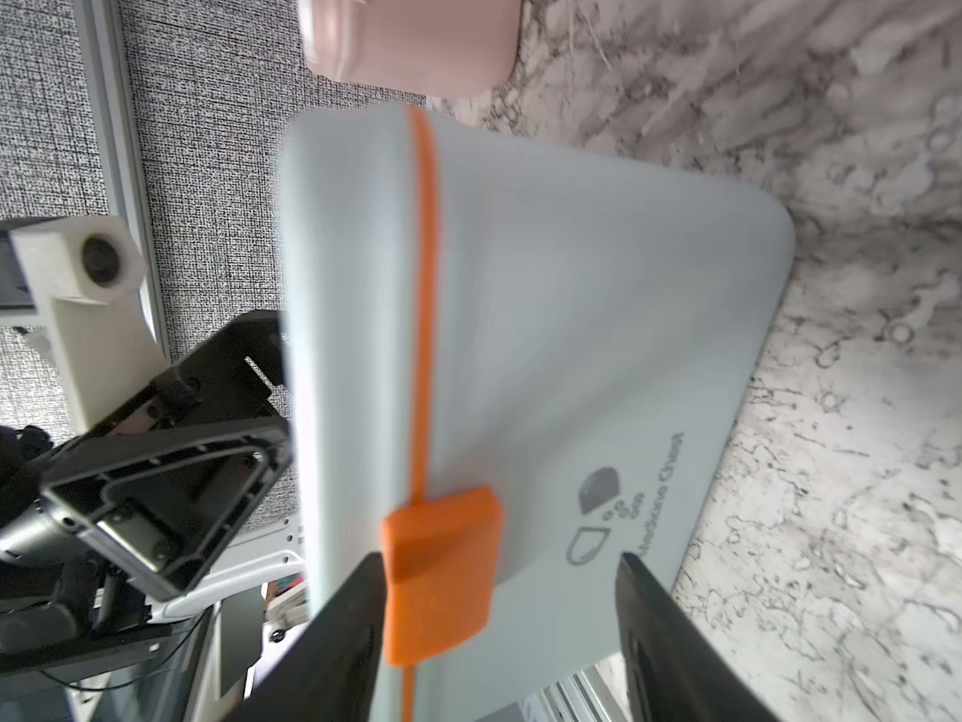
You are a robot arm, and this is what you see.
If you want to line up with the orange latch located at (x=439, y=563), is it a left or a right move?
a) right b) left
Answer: b)
